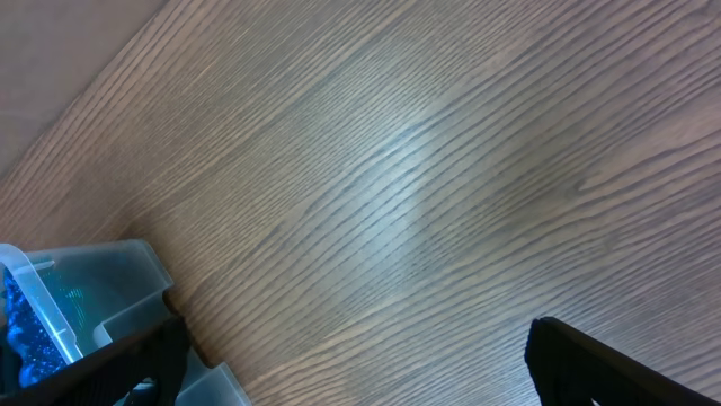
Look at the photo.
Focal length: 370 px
Operator: Is the sparkly cloth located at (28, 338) inside 0.8 m of the manipulator's finger tips? Yes or no?
Robot: yes
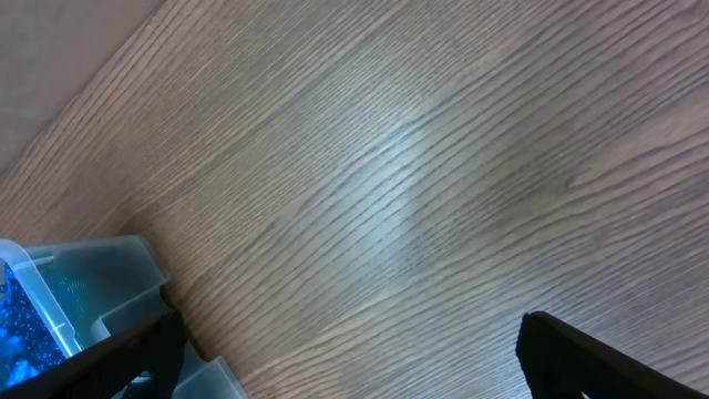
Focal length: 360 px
Operator: Is the sparkly cloth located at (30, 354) inside 0.2 m of the manipulator's finger tips? Yes or no?
Robot: no
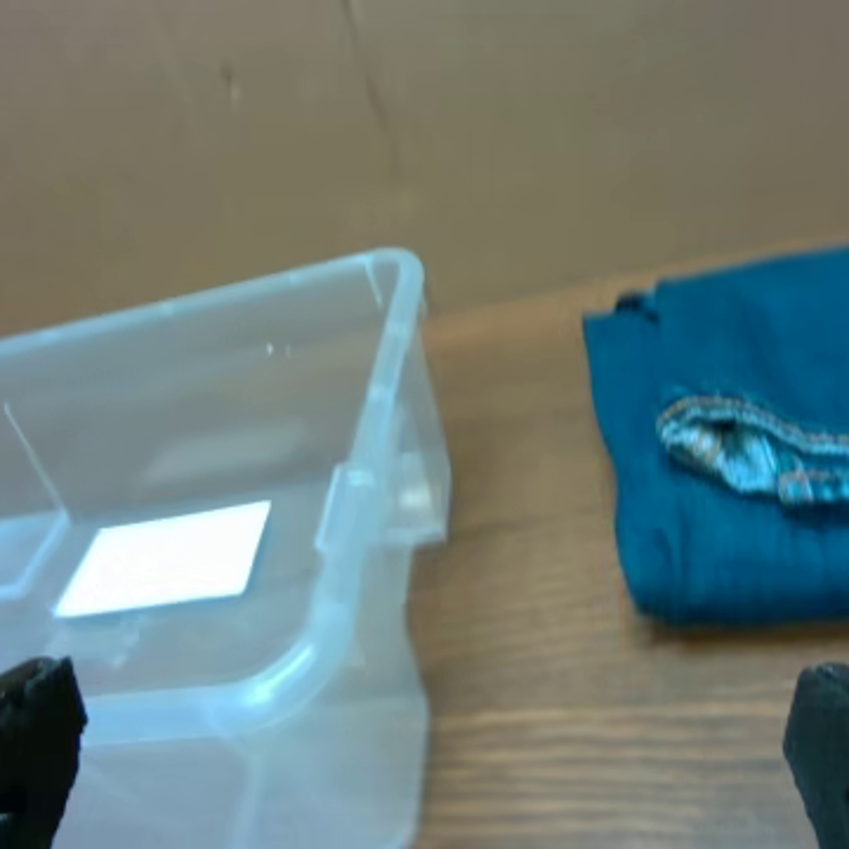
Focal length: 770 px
Operator: Is the container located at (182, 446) inside 0.18 m of the manipulator's finger tips? Yes or no?
Robot: no
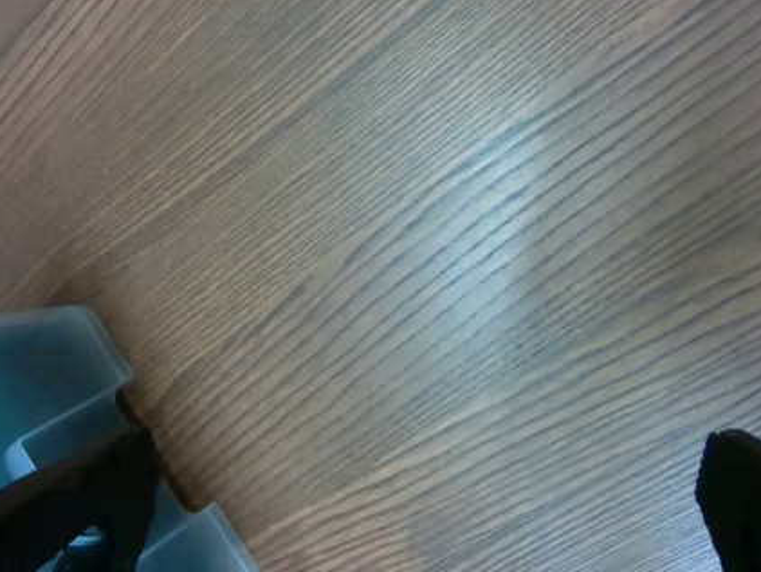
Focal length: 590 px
Operator: Is the container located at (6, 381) inside 0.6 m of the manipulator's finger tips? Yes or no?
Robot: yes
